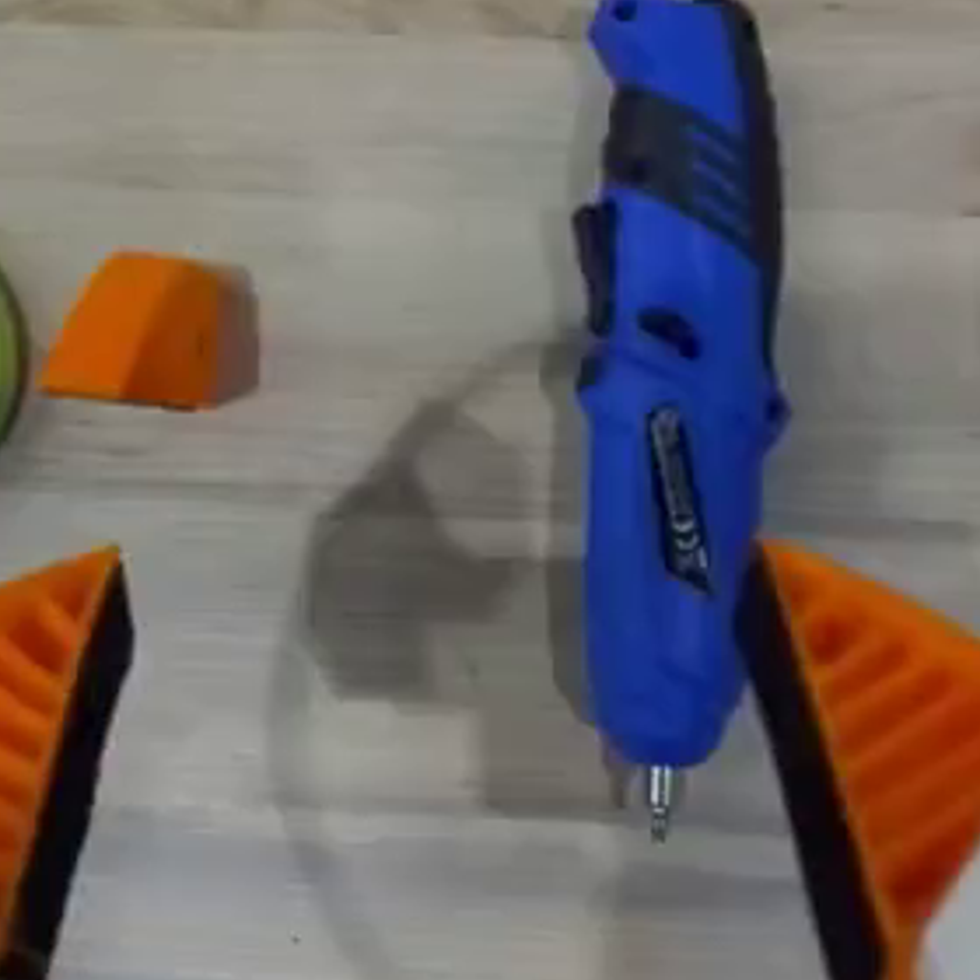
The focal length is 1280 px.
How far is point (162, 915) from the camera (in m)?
0.39
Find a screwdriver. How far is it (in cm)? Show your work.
Location: (670, 400)
Edges: (582, 413), (785, 410)
Apparent span = √((785 − 582)² + (413 − 410)²) = 203 px
Actual span ≈ 5.4 cm
Distance from the camera = focal length × actual span / apparent span = 1280 × 5.4 / 203 = 34.0 cm
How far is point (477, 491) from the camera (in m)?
0.38
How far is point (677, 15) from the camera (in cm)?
33.0
